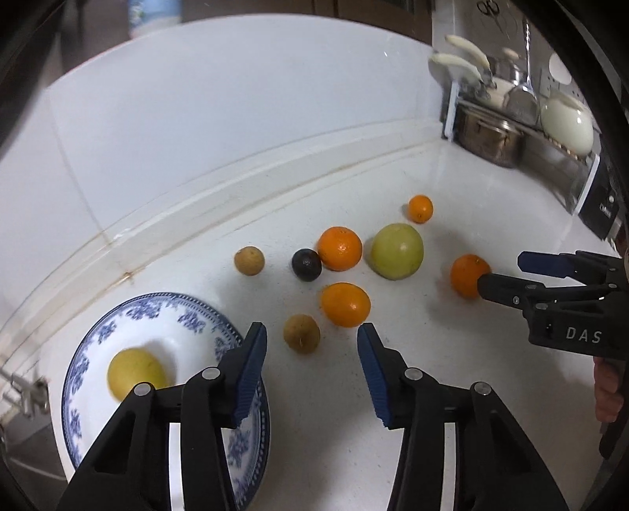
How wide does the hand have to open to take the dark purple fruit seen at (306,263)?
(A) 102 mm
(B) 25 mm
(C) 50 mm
B
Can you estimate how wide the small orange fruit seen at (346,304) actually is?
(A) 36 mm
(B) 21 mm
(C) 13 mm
A
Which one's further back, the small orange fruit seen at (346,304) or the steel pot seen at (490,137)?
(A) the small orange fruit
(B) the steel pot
B
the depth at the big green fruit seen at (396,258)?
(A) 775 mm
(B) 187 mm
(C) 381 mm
B
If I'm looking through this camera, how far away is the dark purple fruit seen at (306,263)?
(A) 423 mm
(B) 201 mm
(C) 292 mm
B
